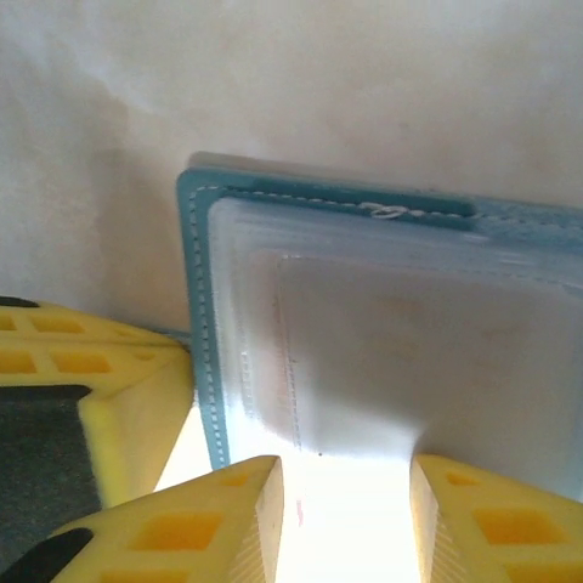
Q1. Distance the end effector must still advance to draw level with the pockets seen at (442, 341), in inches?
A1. Approximately 0.3 in.

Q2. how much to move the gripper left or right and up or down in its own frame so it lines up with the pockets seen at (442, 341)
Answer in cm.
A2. Right: 1.7 cm, up: 2.7 cm.

